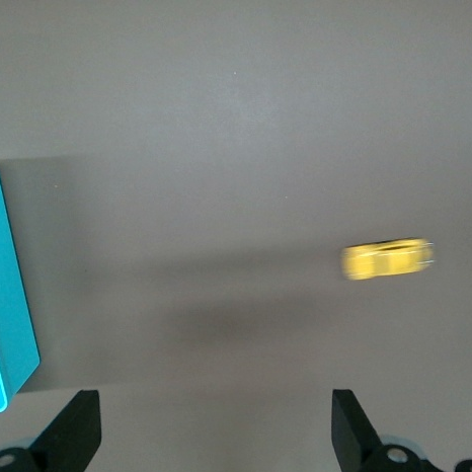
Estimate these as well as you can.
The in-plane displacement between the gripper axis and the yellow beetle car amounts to 24 centimeters to the right and 2 centimeters up.
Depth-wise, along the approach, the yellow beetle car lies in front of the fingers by 38 centimeters.
